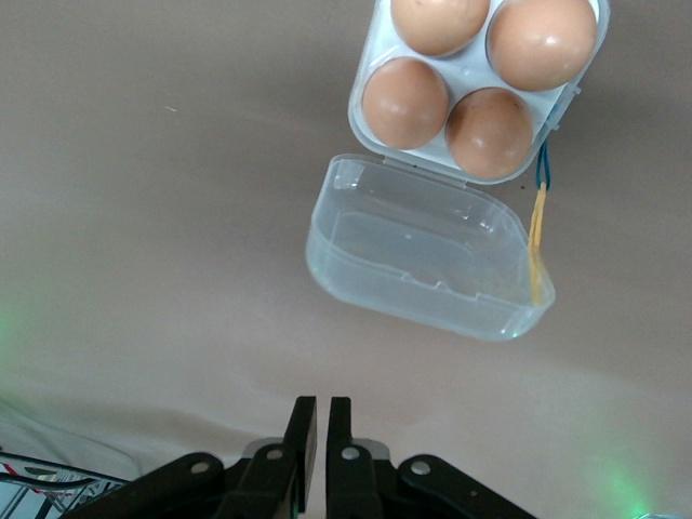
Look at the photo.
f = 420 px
Determine whether the brown egg at x=407, y=103 is narrower than 10 cm. Format: JSON
Answer: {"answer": true}
What is the depth value of the brown egg at x=407, y=103? (in cm) Format: JSON
Answer: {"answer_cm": 20}
